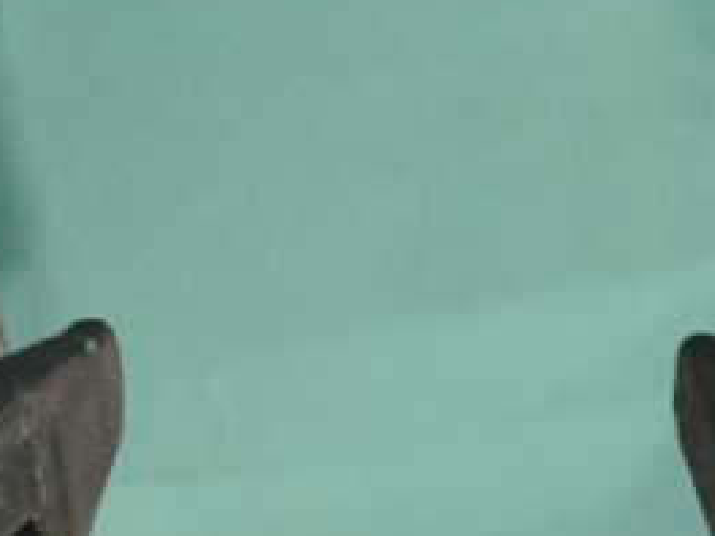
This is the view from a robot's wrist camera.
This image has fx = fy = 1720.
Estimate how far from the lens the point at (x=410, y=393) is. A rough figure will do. 46 cm
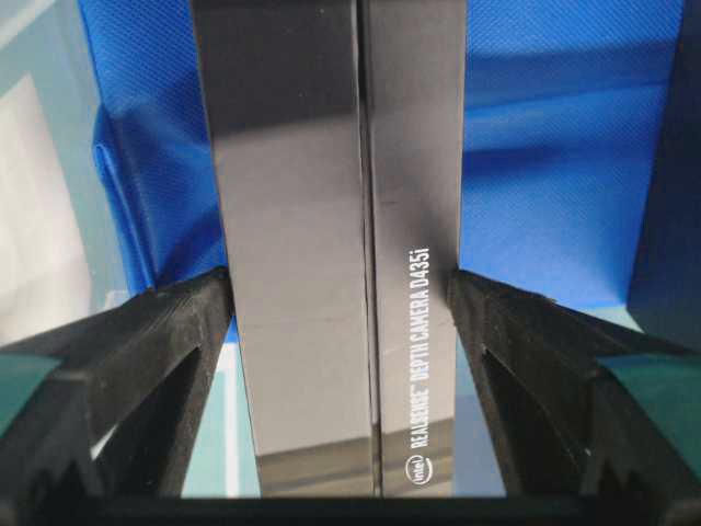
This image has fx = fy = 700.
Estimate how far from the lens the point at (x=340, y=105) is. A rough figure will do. 14 cm
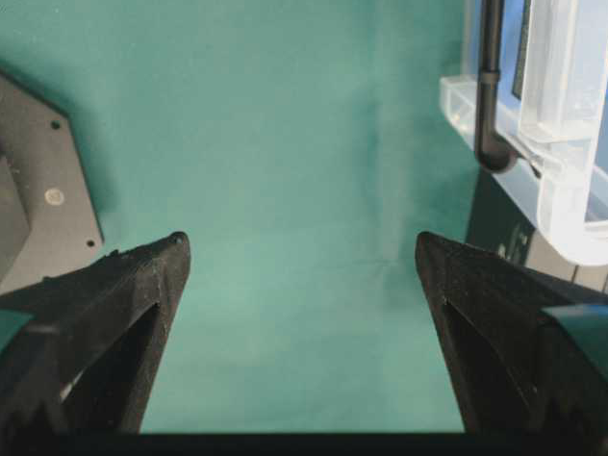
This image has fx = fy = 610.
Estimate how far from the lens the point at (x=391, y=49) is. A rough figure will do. 37 cm
